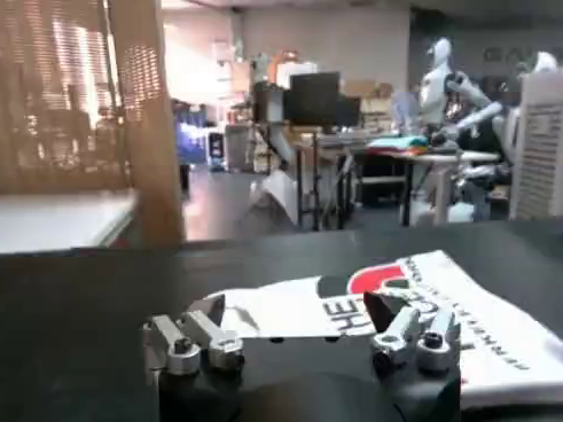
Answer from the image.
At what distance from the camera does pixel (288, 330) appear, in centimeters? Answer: Around 35.6 centimeters
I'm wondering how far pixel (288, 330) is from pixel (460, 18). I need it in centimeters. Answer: Around 789.2 centimeters
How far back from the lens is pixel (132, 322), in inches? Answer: Around 17.0 inches
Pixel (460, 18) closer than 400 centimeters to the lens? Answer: No
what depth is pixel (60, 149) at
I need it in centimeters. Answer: Around 123.9 centimeters
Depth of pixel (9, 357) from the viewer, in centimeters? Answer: Around 37.0 centimeters
